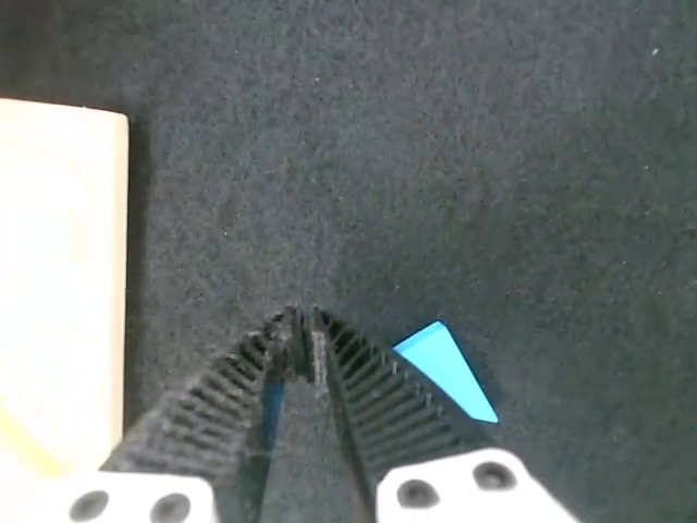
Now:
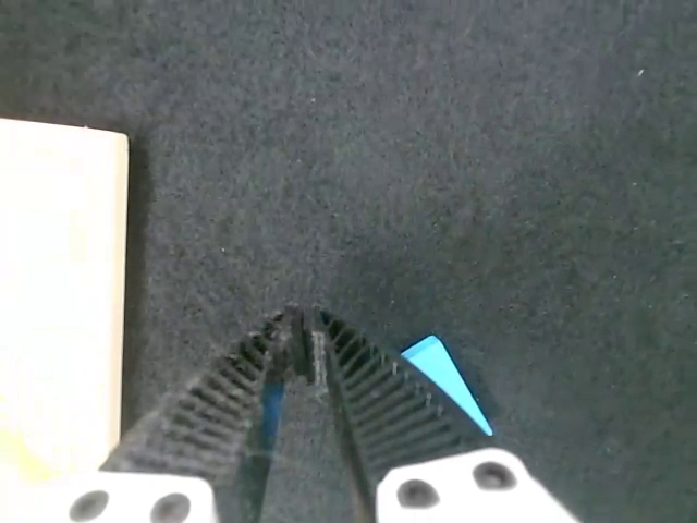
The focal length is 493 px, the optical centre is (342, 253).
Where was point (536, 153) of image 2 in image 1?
[546, 134]
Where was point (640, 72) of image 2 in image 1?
[655, 51]
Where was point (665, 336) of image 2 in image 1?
[675, 322]
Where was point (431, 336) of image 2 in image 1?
[437, 322]
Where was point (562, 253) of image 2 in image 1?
[571, 238]
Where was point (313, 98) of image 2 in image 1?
[316, 77]
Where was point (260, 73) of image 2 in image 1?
[263, 51]
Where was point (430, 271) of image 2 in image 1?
[436, 256]
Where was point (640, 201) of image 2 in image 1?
[652, 184]
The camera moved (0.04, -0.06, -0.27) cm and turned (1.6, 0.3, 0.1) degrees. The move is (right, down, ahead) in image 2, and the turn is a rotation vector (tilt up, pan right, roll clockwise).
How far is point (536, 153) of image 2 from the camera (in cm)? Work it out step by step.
Same point in image 1: (546, 134)
Lens distortion: small
With the camera's turn undone = (546, 134) rotated by (-1.6, -0.3, -0.1) degrees = (542, 148)
Parallax in x = 542 - 536 = 6 px, too small to triangulate
Estimated depth ~ 14.4 cm
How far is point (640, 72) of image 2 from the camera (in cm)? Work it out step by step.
Same point in image 1: (655, 51)
Lens distortion: small
With the camera's turn undone = (655, 51) rotated by (-1.6, -0.3, -0.1) degrees = (648, 67)
Parallax in x = 648 - 640 = 8 px, too small to triangulate
Estimated depth ~ 14.2 cm
